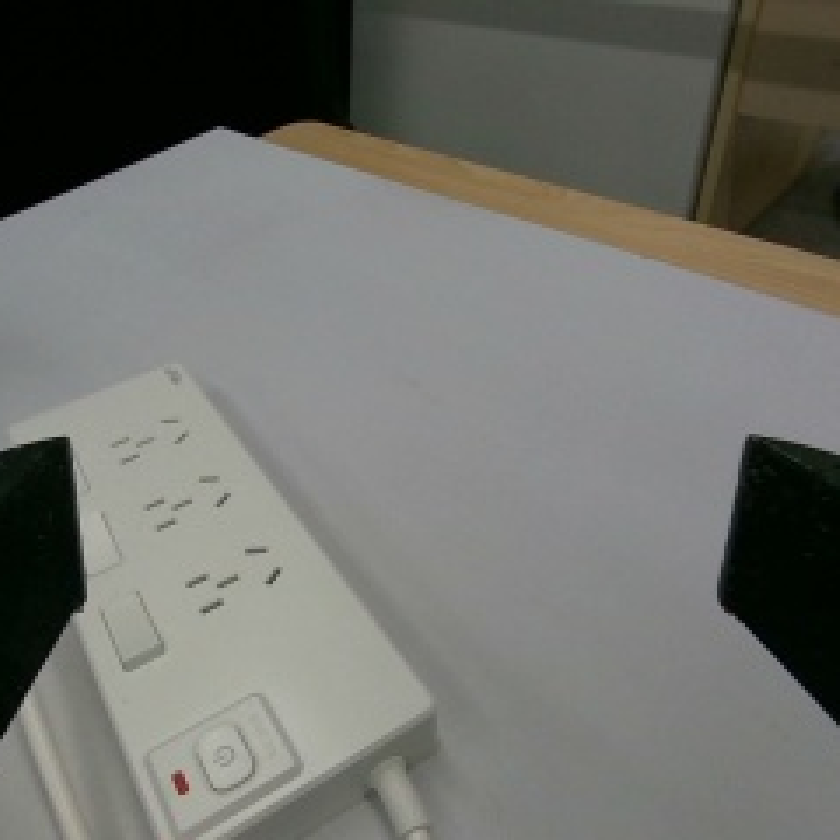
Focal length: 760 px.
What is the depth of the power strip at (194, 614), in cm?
24.6
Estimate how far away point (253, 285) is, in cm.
46.2
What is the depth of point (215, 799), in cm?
20.3
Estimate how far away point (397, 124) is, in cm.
161.0
